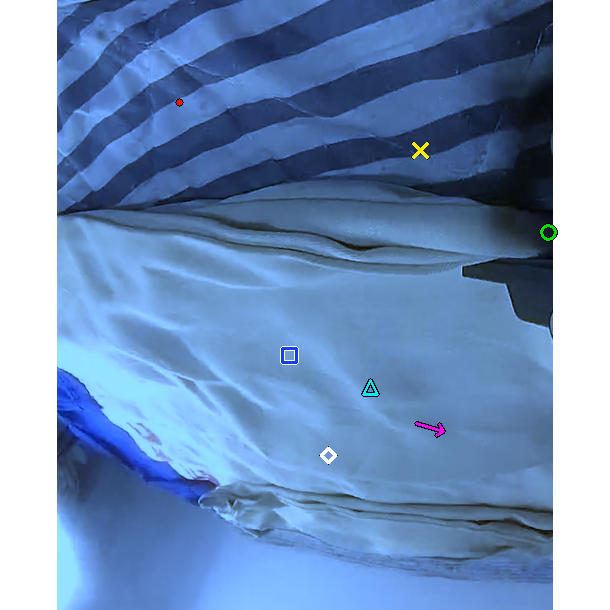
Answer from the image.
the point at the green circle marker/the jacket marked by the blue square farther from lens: The jacket marked by the blue square
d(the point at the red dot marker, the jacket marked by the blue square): 12 centimeters
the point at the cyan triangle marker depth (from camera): 20 centimeters
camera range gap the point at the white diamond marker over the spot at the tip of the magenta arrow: 7 centimeters
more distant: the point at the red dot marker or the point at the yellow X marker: The point at the red dot marker
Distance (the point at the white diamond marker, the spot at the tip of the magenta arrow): 9 centimeters
